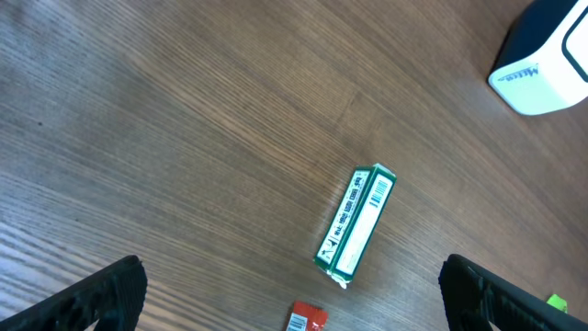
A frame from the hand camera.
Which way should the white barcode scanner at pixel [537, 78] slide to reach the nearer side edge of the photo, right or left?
right

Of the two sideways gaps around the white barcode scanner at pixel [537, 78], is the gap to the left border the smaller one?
no

